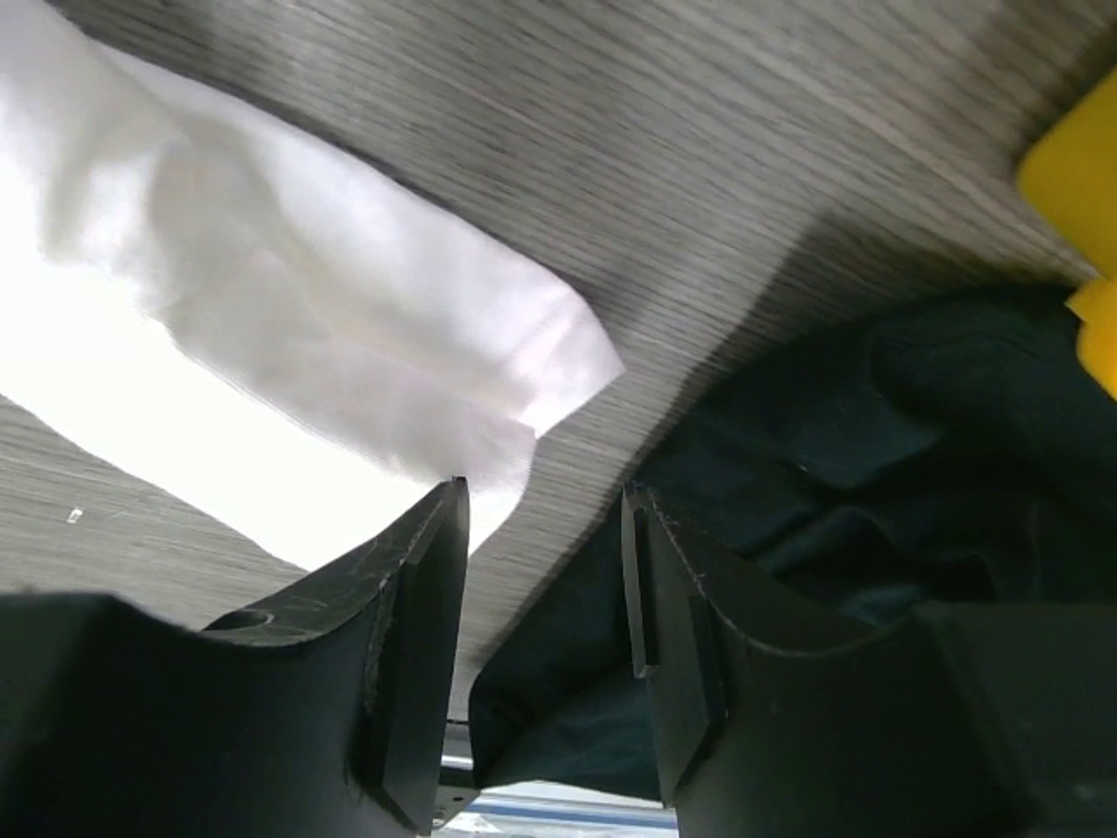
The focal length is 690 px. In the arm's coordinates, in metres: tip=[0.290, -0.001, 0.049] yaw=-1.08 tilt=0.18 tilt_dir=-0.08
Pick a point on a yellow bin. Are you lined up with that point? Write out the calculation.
Yellow bin: at (1069, 175)
Spot straight below the gripper: (538, 410)
Error right in the picture ≈ 0.104 m
Error up in the picture ≈ 0.061 m
Picture right, in the arm's axes = (cos(yaw), sin(yaw)) = (cos(-1.08), sin(-1.08)) = (0.471, -0.882)
Picture up, in the arm's axes = (-sin(yaw), cos(yaw)) = (0.882, 0.471)
Move = error right × picture right + error up × picture up = 0.104 × (0.471, -0.882) + 0.061 × (0.882, 0.471) = (0.103, -0.063) m
Target = tip + move = (0.290, -0.001) + (0.103, -0.063) = (0.393, -0.064) m
Distance to move = √(0.103² + (-0.063)²) = 0.121 m
Lined up (within 0.02 m)? 0.121 ≥ 0.02, so no
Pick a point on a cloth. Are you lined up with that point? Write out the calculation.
Cloth: at (253, 323)
Spot straight below the gripper: (538, 410)
Error right in the picture ≈ -0.059 m
Error up in the picture ≈ 0.035 m
Picture right, in the arm's axes = (cos(yaw), sin(yaw)) = (cos(-1.08), sin(-1.08)) = (0.471, -0.882)
Picture up, in the arm's axes = (-sin(yaw), cos(yaw)) = (0.882, 0.471)
Move = error right × picture right + error up × picture up = -0.059 × (0.471, -0.882) + 0.035 × (0.882, 0.471) = (0.003, 0.069) m
Target = tip + move = (0.290, -0.001) + (0.003, 0.069) = (0.293, 0.068) m
Distance to move = √(0.003² + 0.069²) = 0.069 m
Lined up (within 0.02 m)? 0.069 ≥ 0.02, so no
